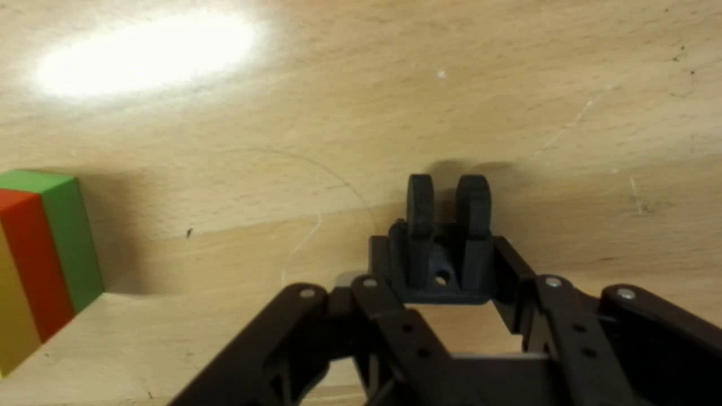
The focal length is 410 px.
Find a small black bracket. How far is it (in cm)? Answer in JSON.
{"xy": [432, 258], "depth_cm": 15.2}
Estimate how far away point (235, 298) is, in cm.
20.3
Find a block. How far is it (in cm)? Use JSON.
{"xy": [56, 186], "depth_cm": 17.6}
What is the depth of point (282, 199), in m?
0.178
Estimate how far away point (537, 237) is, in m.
0.170
